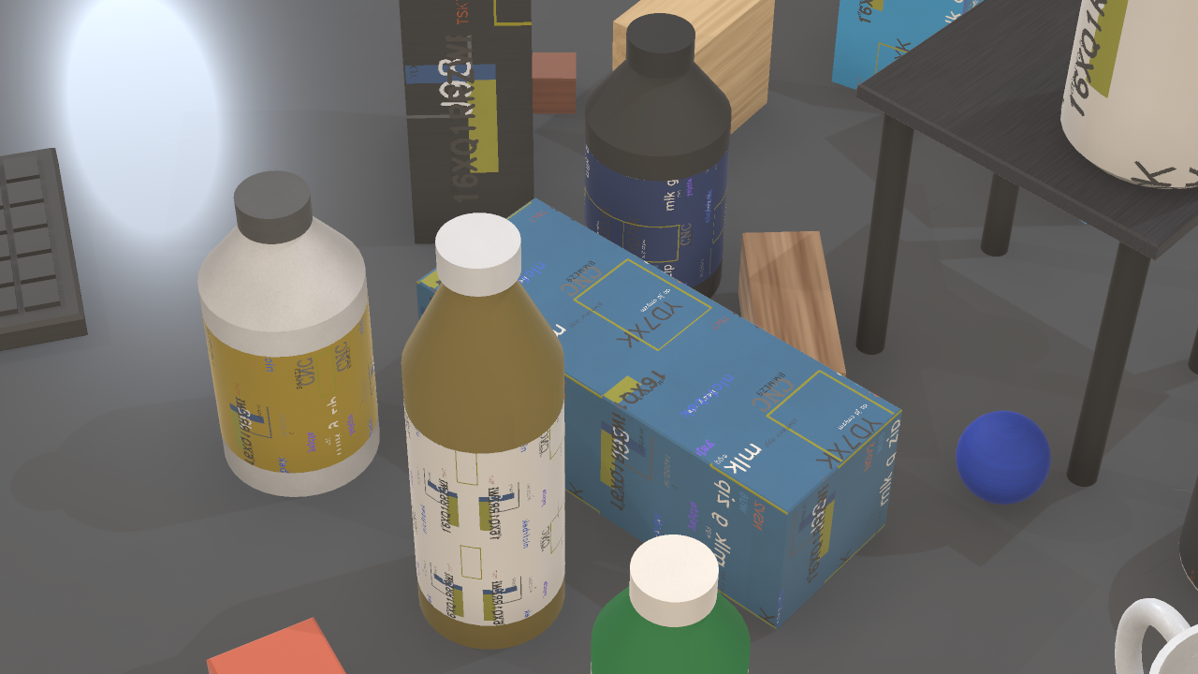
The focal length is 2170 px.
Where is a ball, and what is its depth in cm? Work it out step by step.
Location: (1003, 457)
Opposite edges: (956, 457), (1050, 457)
Size in the image = 1050 − 956 = 94 px
Real size ≈ 3.9 cm
Depth = focal length × real size ÷ size in the image = 2170 × 3.9 ÷ 94 = 90.0 cm
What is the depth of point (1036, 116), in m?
0.884
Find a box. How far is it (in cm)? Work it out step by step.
Location: (704, 420)
Opposite edges: (609, 519), (730, 311)
Size in the image = √((730 − 609)² + (519 − 311)²) = 241 px
Real size ≈ 10.1 cm
Depth = focal length × real size ÷ size in the image = 2170 × 10.1 ÷ 241 = 90.9 cm
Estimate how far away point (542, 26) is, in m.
1.180
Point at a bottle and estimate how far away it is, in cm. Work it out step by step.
Location: (660, 154)
Opposite edges: (584, 149), (728, 158)
Size in the image = √((728 − 584)² + (158 − 149)²) = 144 px
Real size ≈ 6.4 cm
Depth = focal length × real size ÷ size in the image = 2170 × 6.4 ÷ 144 = 96.4 cm
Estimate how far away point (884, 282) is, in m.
0.964
